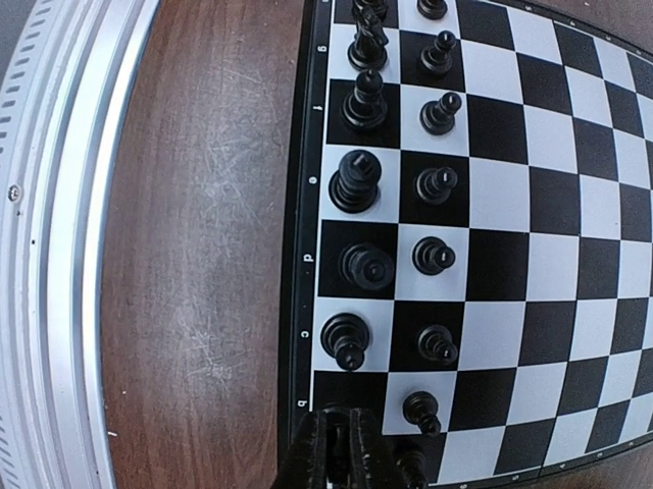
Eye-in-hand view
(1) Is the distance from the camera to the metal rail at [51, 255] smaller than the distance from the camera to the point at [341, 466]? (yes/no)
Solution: No
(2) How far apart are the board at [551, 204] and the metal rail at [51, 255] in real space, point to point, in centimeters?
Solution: ~26.5 cm
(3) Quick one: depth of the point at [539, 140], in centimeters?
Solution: ~14.2 cm
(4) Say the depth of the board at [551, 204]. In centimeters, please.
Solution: ~14.1 cm
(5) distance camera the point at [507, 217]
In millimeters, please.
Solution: ~141 mm
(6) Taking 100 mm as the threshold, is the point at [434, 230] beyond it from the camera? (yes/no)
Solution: Yes
